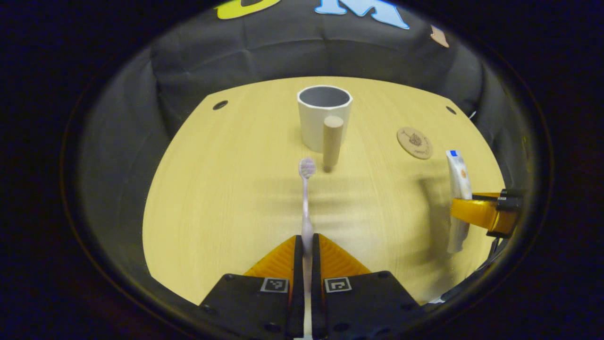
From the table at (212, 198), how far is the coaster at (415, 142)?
Approx. 41.0 centimeters
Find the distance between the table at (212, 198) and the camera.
Approx. 21.6 centimeters
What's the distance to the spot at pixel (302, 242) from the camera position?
Approx. 12.8 centimeters
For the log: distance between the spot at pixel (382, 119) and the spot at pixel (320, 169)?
Approx. 21.5 centimeters
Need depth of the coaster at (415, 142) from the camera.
Approx. 25.0 centimeters
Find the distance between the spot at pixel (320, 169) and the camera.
Approx. 23.3 centimeters
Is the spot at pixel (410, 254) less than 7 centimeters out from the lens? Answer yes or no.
No
